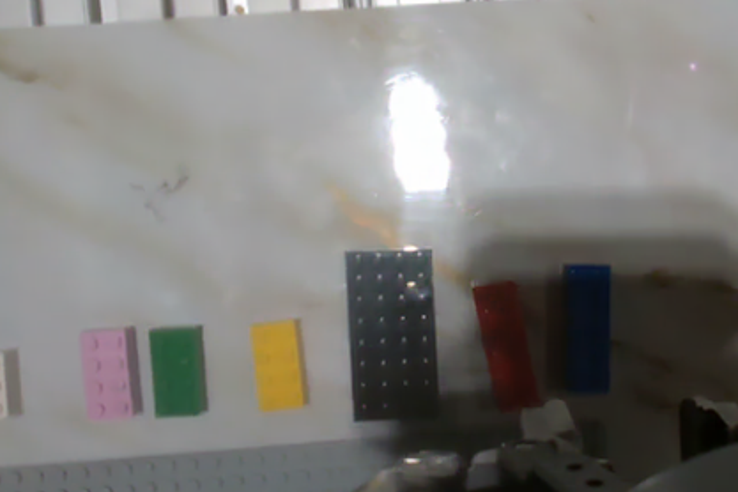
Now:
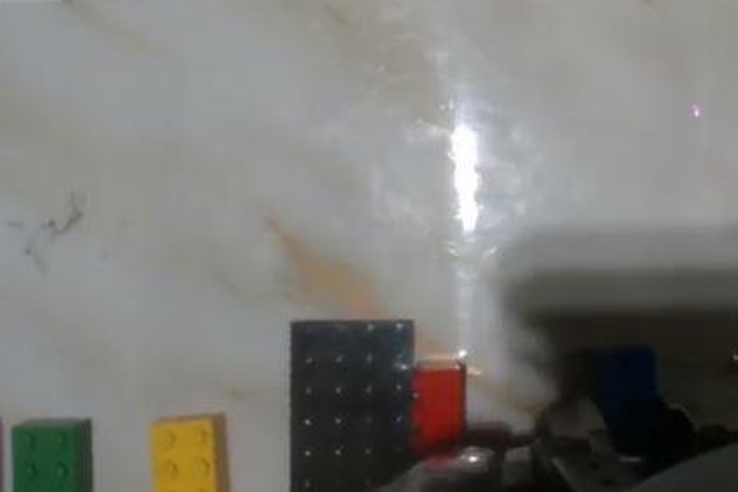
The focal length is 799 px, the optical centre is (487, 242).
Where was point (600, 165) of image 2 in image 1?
[559, 138]
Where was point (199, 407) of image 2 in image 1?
[280, 314]
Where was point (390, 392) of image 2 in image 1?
[416, 299]
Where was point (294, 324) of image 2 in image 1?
[347, 253]
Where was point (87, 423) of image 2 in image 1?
[199, 328]
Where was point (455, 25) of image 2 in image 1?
[454, 38]
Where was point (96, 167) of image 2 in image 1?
[196, 145]
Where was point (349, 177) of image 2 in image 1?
[380, 149]
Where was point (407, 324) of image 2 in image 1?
[427, 252]
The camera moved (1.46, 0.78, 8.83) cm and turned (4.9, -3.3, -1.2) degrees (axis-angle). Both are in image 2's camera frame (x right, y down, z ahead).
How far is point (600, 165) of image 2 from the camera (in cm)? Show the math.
In image 1: (559, 138)
Lens distortion: small
Without the rotation = (559, 138) rotated by (-4.9, 3.3, 1.2) degrees = (606, 208)
Disparity in y = 208 - 165 = 43 px
Pixels from centre = 208 - 242 = -34 px
Depth = (focal length * move down - pixels from centre * move ahead) / disparity = (799 * 0.78 - (-34) * 8.83) / 43 = (623.22 - (-300.22)) / 43 = 923.44 / 43 = 21.5 cm
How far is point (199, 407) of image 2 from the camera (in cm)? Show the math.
In image 1: (280, 314)
Lens distortion: small
Without the rotation = (280, 314) rotated by (-4.9, 3.3, 1.2) degrees = (324, 378)
Disparity in x = 324 - 199 = 125 px
Pixels from centre = 324 - 487 = -163 px
Depth = (focal length * move right - pixels from centre * move ahead) / disparity = (799 * 1.46 - (-163) * 8.83) / 125 = (1166.54 - (-1439.29)) / 125 = 2605.83 / 125 = 20.8 cm
